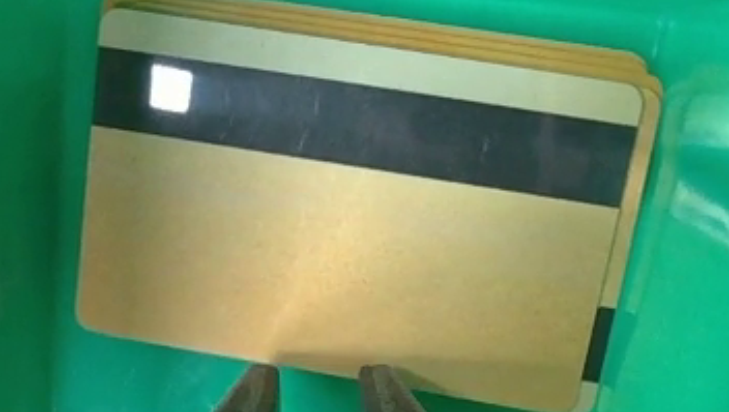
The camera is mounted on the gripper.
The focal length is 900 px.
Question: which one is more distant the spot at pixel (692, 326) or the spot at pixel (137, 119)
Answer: the spot at pixel (137, 119)

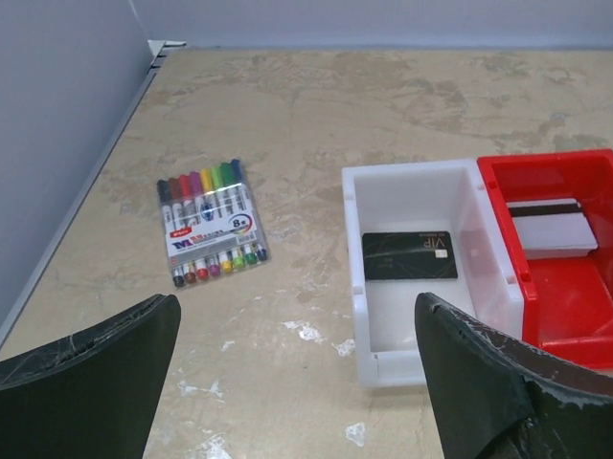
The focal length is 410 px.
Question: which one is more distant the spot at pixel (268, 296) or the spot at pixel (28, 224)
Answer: the spot at pixel (28, 224)

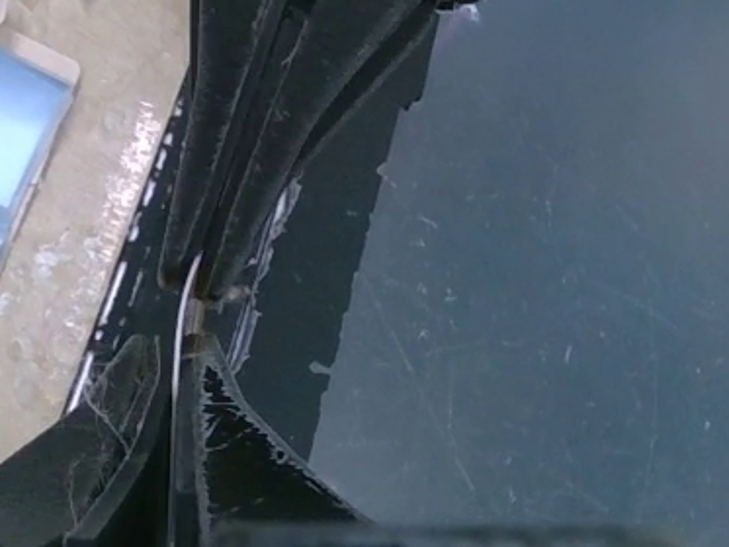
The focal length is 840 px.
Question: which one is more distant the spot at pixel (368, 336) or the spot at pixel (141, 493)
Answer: the spot at pixel (368, 336)

